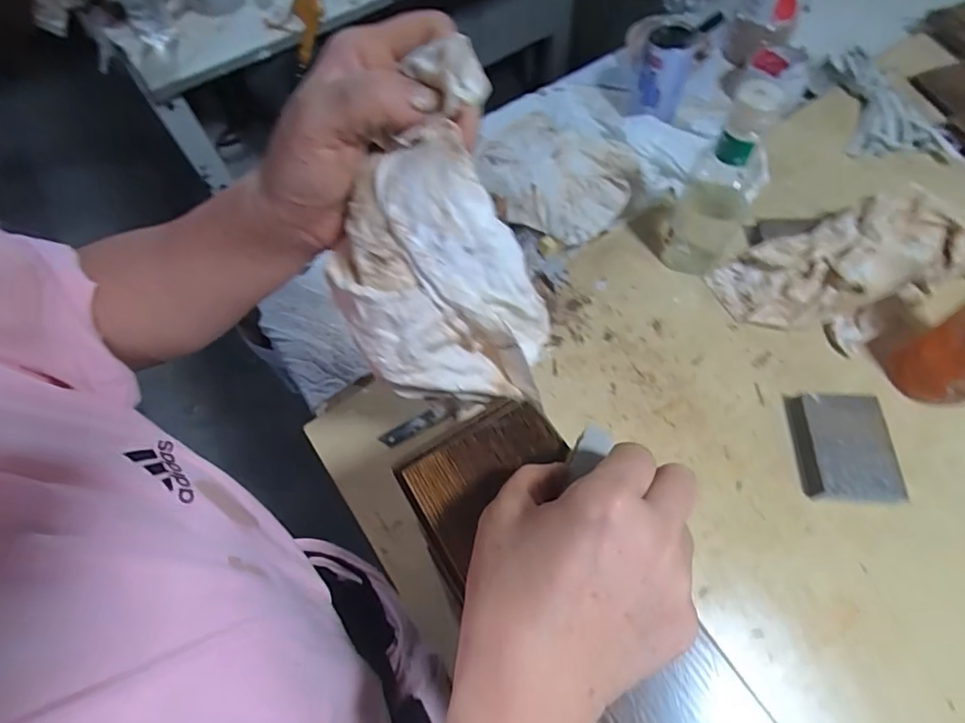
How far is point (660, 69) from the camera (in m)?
0.641
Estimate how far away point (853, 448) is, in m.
0.454
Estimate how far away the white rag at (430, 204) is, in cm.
26.4
